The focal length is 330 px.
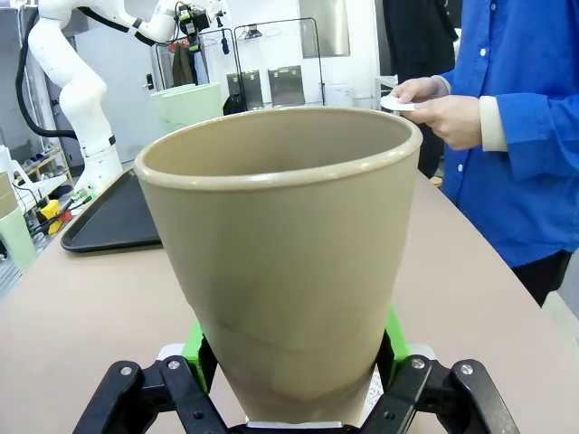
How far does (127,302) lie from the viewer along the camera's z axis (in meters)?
0.288

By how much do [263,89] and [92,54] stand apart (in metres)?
2.401

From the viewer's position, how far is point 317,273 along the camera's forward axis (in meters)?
0.068

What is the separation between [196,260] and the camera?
0.071m

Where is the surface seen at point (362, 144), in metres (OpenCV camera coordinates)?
(0.024, -0.028, 0.110)

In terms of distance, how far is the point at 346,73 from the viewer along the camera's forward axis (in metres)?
3.927

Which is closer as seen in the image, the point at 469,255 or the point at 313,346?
the point at 313,346

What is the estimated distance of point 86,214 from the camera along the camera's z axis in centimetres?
46.6

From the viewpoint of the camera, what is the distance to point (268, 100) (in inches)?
157.53

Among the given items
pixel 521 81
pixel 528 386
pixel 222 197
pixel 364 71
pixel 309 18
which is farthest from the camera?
pixel 364 71

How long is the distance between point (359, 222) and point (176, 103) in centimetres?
42.3

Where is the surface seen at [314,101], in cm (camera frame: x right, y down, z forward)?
(26.4, -161.4, 407.8)

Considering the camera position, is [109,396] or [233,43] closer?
[109,396]

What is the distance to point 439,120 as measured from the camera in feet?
1.324

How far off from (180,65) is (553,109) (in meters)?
4.075

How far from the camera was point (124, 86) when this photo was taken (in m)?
3.647

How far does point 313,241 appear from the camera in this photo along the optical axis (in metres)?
0.063

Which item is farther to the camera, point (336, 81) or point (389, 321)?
point (336, 81)

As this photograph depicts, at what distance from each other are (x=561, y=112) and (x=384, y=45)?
4.208 meters

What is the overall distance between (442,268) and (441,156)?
8.467 ft

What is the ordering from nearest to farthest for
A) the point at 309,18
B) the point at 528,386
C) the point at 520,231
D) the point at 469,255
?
the point at 528,386, the point at 469,255, the point at 520,231, the point at 309,18

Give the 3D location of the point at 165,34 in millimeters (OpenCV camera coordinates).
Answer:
(-414, -612, 875)

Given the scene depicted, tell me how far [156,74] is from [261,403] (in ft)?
14.554
